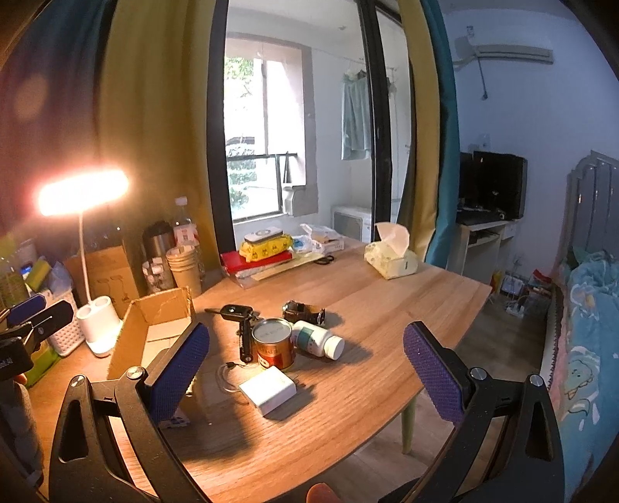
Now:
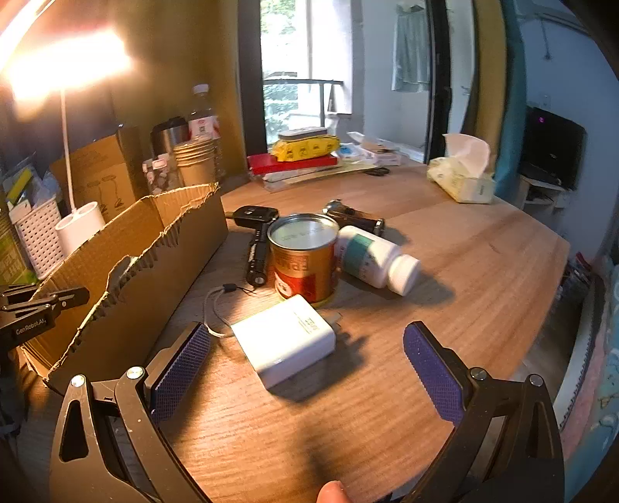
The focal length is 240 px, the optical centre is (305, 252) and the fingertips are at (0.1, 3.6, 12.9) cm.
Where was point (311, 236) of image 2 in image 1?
[276, 333]
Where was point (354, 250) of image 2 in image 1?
[302, 337]
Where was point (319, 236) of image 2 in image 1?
[281, 333]
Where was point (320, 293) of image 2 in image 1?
[285, 363]
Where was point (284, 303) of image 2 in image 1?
[266, 371]
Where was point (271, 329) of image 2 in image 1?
[261, 385]
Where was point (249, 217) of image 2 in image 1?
[232, 314]
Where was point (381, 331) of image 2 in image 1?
[323, 380]
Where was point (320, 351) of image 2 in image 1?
[289, 394]
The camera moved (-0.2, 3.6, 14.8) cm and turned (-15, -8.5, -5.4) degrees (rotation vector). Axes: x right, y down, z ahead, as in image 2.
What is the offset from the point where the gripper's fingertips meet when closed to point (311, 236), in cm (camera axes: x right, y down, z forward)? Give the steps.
In image 1: (276, 333)
Lens distortion: too large to triangulate
Estimated depth ≈ 17.8 cm
Right of the camera = (x - centre x) * depth / focal length = (311 - 305) * 17.8 / 240 = 0.4 cm
Down from the camera = (y - centre y) * depth / focal length = (236 - 252) * 17.8 / 240 = -1.2 cm
From the fingertips = (right, down, depth) - fingertips = (0.4, -1.2, 17.8) - (0.1, 3.6, 12.9) = (0.3, -4.8, 4.9) cm
Between the fingers? no
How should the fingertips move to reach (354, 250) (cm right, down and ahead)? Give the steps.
In image 1: (302, 337)
Lens distortion: small
With the camera's turn undone = (302, 337) rotated by (15, 8.5, 5.4) degrees = (332, 272)
Parallax in x = 332 - 354 = -22 px
Pixels from centre = 332 - 305 = 27 px
Depth = (focal length * move right - pixels from centre * move ahead) / parallax = (240 * (-0.2) - 27 * 14.8) / (-22) = (-48 - 399.6) / (-22) = -447.6 / (-22) = 20.3 cm
Right of the camera = (x - centre x) * depth / focal length = (354 - 305) * 20.3 / 240 = 4.1 cm
Down from the camera = (y - centre y) * depth / focal length = (250 - 252) * 20.3 / 240 = -0.2 cm
From the fingertips = (right, down, depth) - fingertips = (4.1, -0.2, 20.3) - (0.1, 3.6, 12.9) = (4.0, -3.8, 7.4) cm
Between the fingers? no
